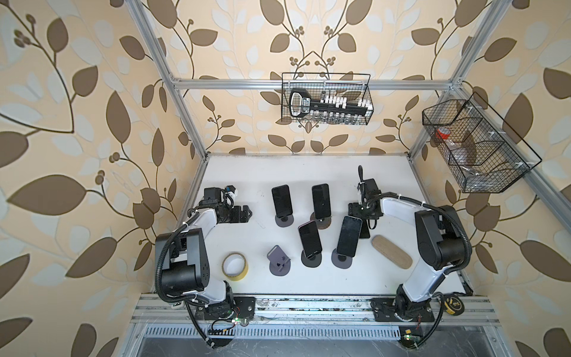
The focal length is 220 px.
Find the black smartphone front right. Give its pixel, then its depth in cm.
(350, 232), 80.9 cm
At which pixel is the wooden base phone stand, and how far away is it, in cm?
(321, 223), 96.4 cm
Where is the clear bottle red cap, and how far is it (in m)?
(458, 151), 0.713 m
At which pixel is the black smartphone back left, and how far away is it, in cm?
(282, 194), 87.5 cm
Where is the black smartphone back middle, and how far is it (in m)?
(320, 192), 0.882 m
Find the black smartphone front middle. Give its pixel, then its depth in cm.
(310, 236), 76.8 cm
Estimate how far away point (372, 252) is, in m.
0.888
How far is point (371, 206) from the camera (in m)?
0.730
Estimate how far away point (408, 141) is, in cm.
119.4
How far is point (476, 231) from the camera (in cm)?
83.3
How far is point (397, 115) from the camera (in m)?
1.068
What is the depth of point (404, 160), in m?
1.209
